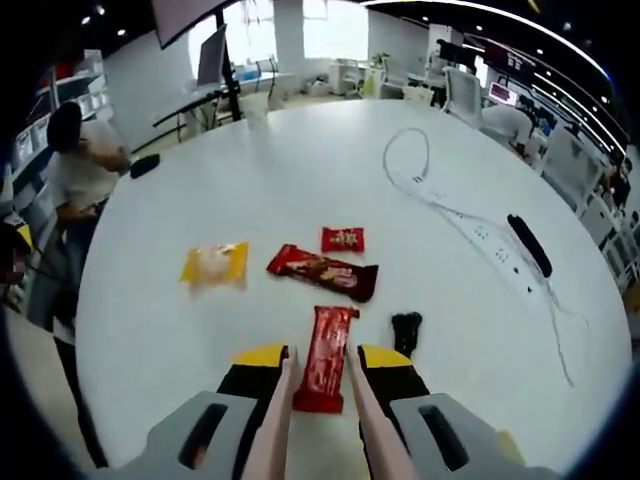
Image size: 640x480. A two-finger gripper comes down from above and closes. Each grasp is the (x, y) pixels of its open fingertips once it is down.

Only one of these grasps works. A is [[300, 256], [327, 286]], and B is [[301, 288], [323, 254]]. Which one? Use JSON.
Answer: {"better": "B", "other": "too_narrow"}

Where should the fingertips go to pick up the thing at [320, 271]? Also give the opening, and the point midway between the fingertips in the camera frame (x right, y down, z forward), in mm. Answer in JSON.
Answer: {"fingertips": [[312, 294], [329, 253]], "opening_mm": 46, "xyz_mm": [-1, 23, 192]}

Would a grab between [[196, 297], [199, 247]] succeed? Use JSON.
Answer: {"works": true}

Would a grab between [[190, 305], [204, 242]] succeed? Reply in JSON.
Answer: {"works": true}

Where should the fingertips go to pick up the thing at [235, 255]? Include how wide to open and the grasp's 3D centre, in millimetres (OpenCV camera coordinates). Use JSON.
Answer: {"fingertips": [[214, 245], [215, 289]], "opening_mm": 56, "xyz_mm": [-109, 18, 194]}

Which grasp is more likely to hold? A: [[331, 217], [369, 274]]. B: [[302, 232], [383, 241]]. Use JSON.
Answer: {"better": "B", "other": "blocked"}

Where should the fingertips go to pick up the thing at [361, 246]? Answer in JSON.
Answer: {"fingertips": [[311, 236], [374, 247]]}

